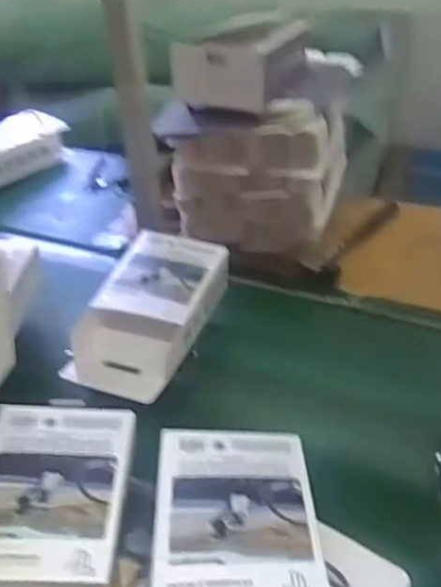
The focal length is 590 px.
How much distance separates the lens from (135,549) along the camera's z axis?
54.1 centimetres

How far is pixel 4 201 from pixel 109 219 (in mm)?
240

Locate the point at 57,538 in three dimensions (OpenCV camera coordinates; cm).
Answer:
(-13.3, 19.9, 47.2)

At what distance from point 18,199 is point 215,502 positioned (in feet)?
3.176

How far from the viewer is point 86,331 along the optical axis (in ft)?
2.570

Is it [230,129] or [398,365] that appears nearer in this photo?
[398,365]

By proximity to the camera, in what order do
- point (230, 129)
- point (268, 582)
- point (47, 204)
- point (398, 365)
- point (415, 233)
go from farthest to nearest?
point (47, 204), point (415, 233), point (230, 129), point (398, 365), point (268, 582)

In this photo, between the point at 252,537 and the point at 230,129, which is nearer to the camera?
the point at 252,537

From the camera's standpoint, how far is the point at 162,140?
98.8 cm

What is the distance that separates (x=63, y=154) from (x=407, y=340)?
2.974ft

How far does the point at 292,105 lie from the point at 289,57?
10.8 centimetres

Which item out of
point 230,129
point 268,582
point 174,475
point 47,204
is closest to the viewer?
point 268,582

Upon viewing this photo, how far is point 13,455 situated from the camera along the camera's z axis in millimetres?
541

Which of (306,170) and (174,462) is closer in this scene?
(174,462)

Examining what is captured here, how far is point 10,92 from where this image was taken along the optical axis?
96.05 inches

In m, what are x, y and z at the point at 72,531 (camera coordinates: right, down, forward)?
(-0.121, 0.195, 0.476)

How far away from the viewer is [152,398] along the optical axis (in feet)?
2.278

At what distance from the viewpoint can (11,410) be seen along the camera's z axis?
1.913ft

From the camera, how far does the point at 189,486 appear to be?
0.510 meters

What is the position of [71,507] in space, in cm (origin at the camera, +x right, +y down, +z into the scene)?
(-12.6, 18.1, 49.2)

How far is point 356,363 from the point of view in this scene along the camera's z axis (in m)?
0.847

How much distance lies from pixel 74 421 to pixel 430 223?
0.757 meters

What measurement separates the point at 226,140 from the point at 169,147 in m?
0.107
